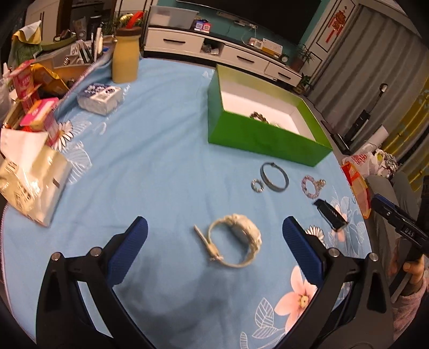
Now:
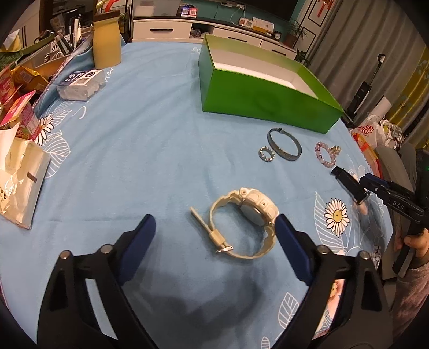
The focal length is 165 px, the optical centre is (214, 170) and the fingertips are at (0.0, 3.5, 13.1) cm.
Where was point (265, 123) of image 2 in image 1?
[260, 157]
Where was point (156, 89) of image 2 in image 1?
[170, 116]
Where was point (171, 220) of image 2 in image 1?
[178, 234]
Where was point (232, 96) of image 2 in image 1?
[235, 133]
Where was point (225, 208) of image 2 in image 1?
[220, 228]
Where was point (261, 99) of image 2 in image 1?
[260, 138]
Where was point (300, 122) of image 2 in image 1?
[292, 157]
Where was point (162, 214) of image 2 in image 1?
[171, 228]
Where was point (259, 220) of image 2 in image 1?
[245, 239]
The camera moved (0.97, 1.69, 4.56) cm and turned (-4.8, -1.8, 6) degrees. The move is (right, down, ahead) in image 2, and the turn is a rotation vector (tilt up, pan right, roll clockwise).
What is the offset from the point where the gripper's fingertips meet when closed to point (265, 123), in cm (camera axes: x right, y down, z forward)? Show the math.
Match in image 1: (260, 157)
Lens distortion: too large to triangulate
Depth by eye ≈ 25.2 cm
Right of the camera ≈ 8.3 cm
Down from the camera ≈ -7.6 cm
From the fingertips = (right, down, depth) − fingertips = (8.3, -7.6, 25.2) − (0.0, 3.5, 13.1) = (8.3, -11.1, 12.1) cm
Would the fingertips close on that exact spot? no
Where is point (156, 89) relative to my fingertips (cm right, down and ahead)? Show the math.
Match in image 1: (170, 116)
Lens distortion: too large to triangulate
Depth by eye ≈ 23.7 cm
Right of the camera ≈ -9.5 cm
Down from the camera ≈ -13.3 cm
From the fingertips = (right, down, depth) − fingertips = (-9.5, -13.3, 23.7) − (0.0, 3.5, 13.1) = (-9.5, -16.8, 10.6) cm
Would the fingertips close on that exact spot? no
